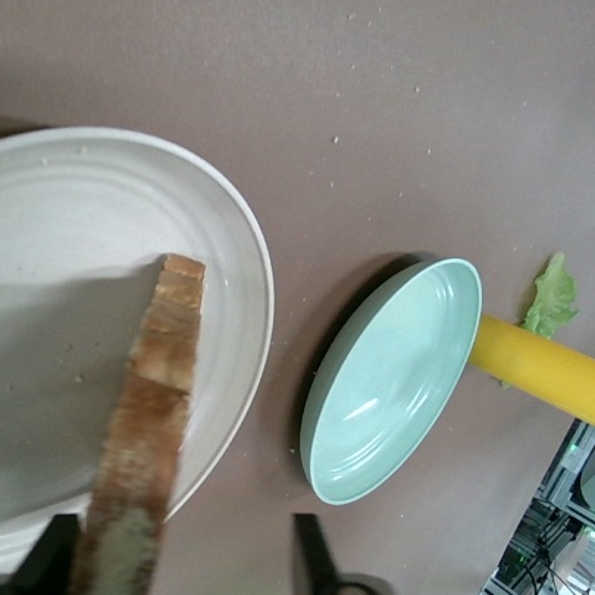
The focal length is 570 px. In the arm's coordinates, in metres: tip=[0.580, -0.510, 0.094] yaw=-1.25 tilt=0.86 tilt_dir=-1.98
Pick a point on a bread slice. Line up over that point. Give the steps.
Bread slice: at (121, 539)
Going straight down, the gripper lands at: (35, 380)
Gap right in the image ≈ -0.021 m, ignoring height (the point only appears right of the landing spot because of the viewpoint)
Gap up in the image ≈ 0.025 m, ignoring height (the point only appears below the landing spot because of the viewpoint)
Image right, in the arm's axes = (cos(yaw), sin(yaw)) = (cos(-1.25), sin(-1.25)) = (0.315, -0.949)
Image up, in the arm's axes = (-sin(yaw), cos(yaw)) = (0.949, 0.315)
Move = gap right * image right + gap up * image up = -0.021 * (0.315, -0.949) + 0.025 * (0.949, 0.315) = (0.017, 0.028) m
Goal = tip + move = (0.580, -0.510) + (0.017, 0.028) = (0.597, -0.482) m
Length of the move = sqrt(0.017^2 + 0.028^2) = 0.033 m
Lined up before the move (within 0.02 m)? 0.033 >= 0.02, so no
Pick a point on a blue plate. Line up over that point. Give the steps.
Blue plate: at (385, 381)
Going straight down, the gripper lands at: (35, 380)
Gap right in the image ≈ 0.264 m
Gap up in the image ≈ -0.154 m
Image right, in the arm's axes = (cos(yaw), sin(yaw)) = (cos(-1.25), sin(-1.25)) = (0.315, -0.949)
Image up, in the arm's axes = (-sin(yaw), cos(yaw)) = (0.949, 0.315)
Move = gap right * image right + gap up * image up = 0.264 * (0.315, -0.949) + (-0.154) * (0.949, 0.315) = (-0.063, -0.299) m
Goal = tip + move = (0.580, -0.510) + (-0.063, -0.299) = (0.517, -0.809) m
Length of the move = sqrt((-0.063)^2 + (-0.299)^2) = 0.306 m
Lined up before the move (within 0.02 m)? 0.306 >= 0.02, so no
